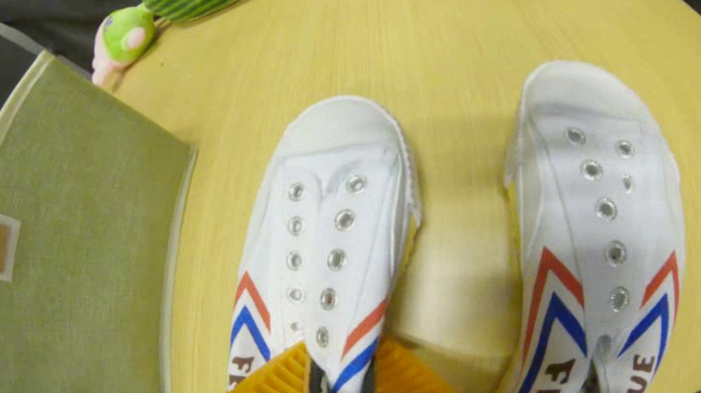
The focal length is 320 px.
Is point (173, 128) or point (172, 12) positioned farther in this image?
point (172, 12)

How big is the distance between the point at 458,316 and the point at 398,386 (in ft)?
0.199

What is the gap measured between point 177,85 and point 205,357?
35.6 cm

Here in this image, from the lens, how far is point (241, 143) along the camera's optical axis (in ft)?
0.801

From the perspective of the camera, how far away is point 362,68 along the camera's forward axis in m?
0.231

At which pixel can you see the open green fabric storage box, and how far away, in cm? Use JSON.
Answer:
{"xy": [79, 248], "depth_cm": 14.6}

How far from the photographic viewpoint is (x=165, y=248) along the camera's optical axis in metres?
0.223

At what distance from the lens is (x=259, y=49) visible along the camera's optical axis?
30.3 cm

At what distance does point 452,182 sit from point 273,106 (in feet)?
0.532

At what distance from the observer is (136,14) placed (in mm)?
399

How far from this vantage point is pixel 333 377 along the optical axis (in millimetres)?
104

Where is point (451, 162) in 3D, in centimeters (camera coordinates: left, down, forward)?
(-5.7, -2.2, 17.4)

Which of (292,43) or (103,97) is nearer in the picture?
(103,97)

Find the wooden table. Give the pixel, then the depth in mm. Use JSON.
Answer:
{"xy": [450, 41], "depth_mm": 216}

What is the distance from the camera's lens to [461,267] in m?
0.150

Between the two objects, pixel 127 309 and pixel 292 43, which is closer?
pixel 127 309

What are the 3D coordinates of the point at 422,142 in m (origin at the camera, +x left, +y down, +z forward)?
(-0.043, -0.038, 0.186)

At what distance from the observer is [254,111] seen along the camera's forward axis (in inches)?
10.04

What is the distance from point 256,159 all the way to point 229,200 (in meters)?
0.040
